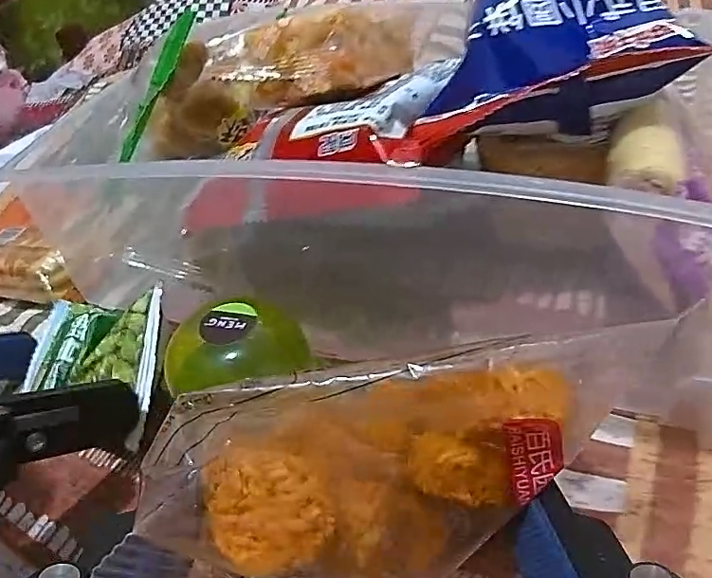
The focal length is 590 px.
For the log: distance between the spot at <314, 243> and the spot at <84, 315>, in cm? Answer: 10.0 centimetres.
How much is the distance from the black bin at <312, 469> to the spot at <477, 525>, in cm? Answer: No black bin in view, so I can't say.
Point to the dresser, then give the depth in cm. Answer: There isn't a dresser in this view.
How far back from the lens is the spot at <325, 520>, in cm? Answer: 8.3 centimetres.
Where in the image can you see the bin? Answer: <415, 253>
